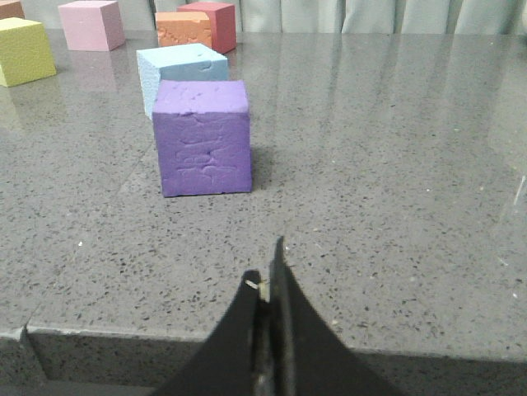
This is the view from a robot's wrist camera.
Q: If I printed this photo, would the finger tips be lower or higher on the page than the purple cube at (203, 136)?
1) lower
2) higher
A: 1
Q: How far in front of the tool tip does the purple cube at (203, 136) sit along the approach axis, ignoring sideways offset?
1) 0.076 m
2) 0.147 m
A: 2
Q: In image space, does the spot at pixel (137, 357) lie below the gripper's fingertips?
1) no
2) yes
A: 2
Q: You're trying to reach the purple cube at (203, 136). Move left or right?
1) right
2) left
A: 2
